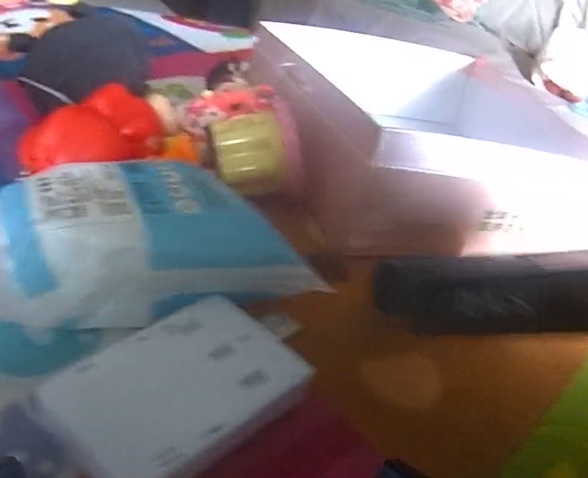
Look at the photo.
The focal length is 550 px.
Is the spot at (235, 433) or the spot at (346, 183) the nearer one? spot at (235, 433)
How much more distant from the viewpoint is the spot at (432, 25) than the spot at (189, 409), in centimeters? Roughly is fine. 125
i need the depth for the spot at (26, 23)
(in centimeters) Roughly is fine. 46
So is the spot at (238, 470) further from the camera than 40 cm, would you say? no
